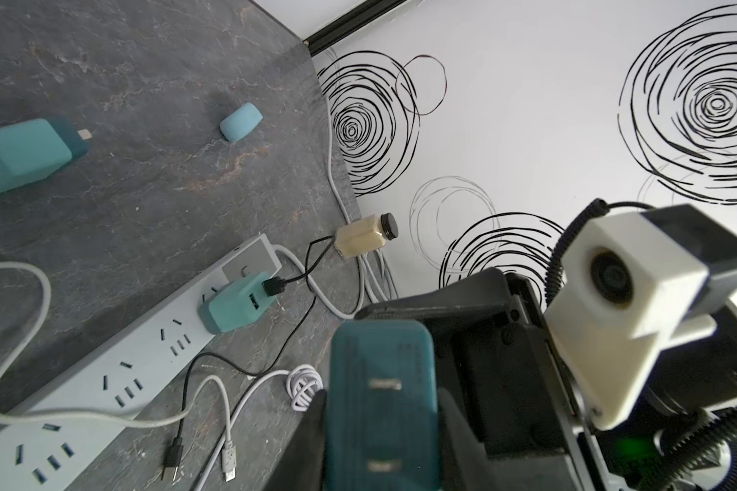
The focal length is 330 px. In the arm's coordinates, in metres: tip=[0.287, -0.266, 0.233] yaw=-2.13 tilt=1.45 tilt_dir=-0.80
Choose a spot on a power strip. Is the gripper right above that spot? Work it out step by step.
Power strip: at (17, 460)
Spot straight below the gripper: (15, 469)
Gap right in the picture: about -0.001 m
Gap up in the picture: about 0.004 m
Picture right, in the arm's axes = (cos(yaw), sin(yaw)) = (cos(-2.13), sin(-2.13)) = (-0.531, -0.848)
Picture up, in the arm's axes = (-sin(yaw), cos(yaw)) = (0.848, -0.531)
Move = gap right * picture right + gap up * picture up = -0.001 * (-0.531, -0.848) + 0.004 * (0.848, -0.531) = (0.004, -0.001) m
Goal = tip + move = (0.287, -0.266) + (0.004, -0.001) = (0.291, -0.267) m
Length of the move = sqrt(0.004^2 + (-0.001)^2) = 0.004 m
Lined up (within 0.02 m)? 0.004 < 0.02, so yes
